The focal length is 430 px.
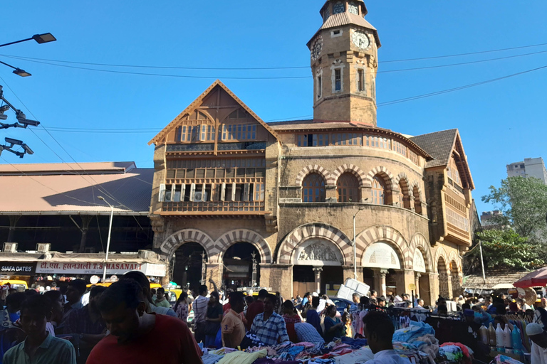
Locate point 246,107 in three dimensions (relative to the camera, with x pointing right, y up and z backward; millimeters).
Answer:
(-1906, 5174, -29953)

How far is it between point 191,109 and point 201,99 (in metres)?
1.01

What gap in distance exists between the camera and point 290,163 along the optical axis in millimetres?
29641

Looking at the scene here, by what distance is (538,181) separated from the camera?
46312mm

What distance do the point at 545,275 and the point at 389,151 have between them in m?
15.3

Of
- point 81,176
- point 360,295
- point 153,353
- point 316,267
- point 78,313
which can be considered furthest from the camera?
point 81,176

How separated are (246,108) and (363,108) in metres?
9.33

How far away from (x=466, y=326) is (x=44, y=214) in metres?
30.6

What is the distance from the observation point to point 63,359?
370 centimetres

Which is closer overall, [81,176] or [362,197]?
[362,197]

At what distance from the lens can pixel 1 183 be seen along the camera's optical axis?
37.4m

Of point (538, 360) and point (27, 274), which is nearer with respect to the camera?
point (538, 360)

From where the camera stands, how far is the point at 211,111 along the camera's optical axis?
100 feet

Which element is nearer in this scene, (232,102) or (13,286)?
(13,286)

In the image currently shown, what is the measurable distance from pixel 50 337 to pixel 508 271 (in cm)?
4131

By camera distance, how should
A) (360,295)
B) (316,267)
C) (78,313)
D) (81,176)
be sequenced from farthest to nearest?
(81,176)
(316,267)
(360,295)
(78,313)

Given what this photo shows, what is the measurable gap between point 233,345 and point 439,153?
1231 inches

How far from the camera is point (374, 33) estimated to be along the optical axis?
34.8 metres

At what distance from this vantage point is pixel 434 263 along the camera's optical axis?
3219 centimetres

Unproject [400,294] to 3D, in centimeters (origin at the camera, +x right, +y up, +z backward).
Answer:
(811, -720, -2748)

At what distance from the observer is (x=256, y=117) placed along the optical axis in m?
29.7

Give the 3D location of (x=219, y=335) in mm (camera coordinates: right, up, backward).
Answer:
(-1155, -3313, -9258)

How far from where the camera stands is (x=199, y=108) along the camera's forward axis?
101 ft
